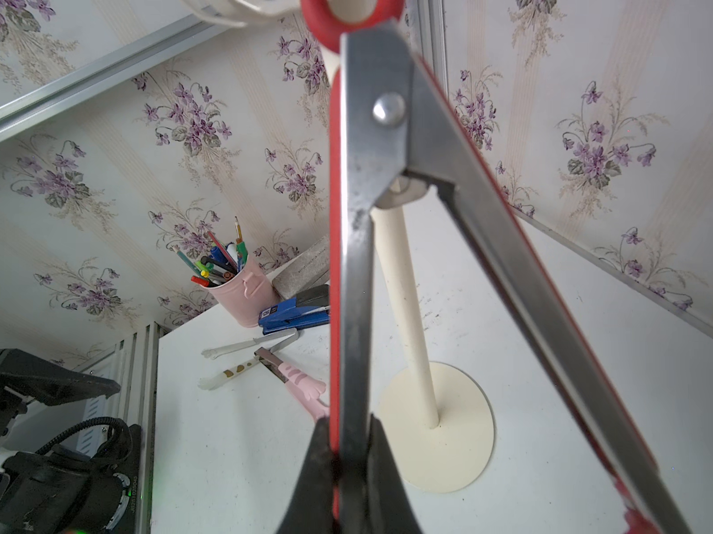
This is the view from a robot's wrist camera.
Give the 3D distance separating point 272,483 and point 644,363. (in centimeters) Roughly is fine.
47 cm
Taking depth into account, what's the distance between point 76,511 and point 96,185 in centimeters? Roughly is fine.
42 cm
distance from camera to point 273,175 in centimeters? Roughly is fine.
59 cm
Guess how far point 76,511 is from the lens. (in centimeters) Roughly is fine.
35 cm
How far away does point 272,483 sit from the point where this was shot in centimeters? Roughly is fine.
38 cm
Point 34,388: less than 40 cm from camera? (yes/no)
yes
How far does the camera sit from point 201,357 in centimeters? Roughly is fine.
55 cm
